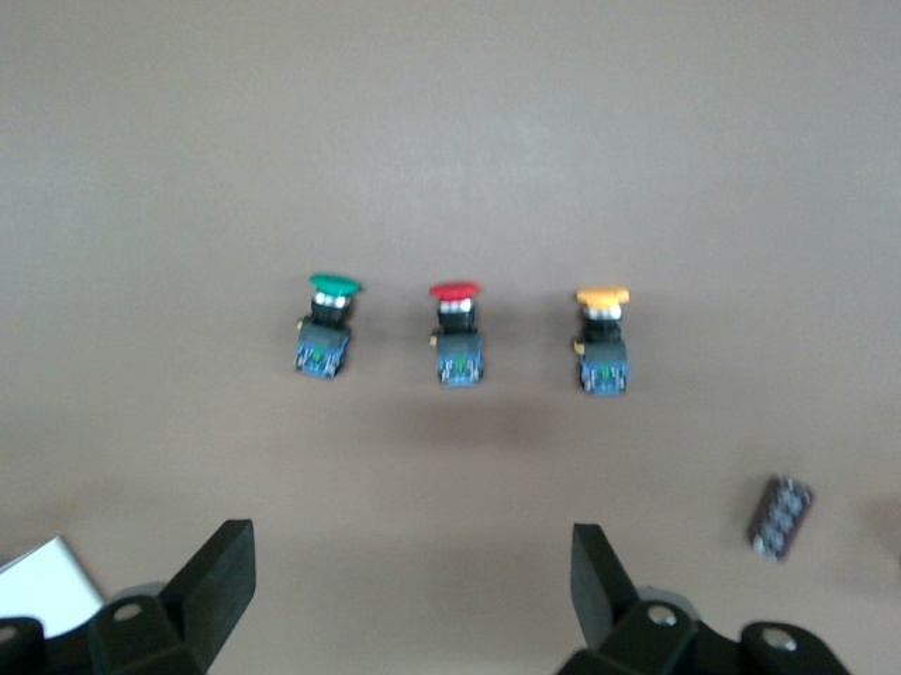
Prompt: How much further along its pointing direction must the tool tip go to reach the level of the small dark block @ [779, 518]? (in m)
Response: Estimated 0.256 metres.

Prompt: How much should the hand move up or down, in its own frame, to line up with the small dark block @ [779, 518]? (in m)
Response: It's 0.115 metres down.

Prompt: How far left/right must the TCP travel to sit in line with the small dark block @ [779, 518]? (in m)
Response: Estimate: 0.274 metres to the right.

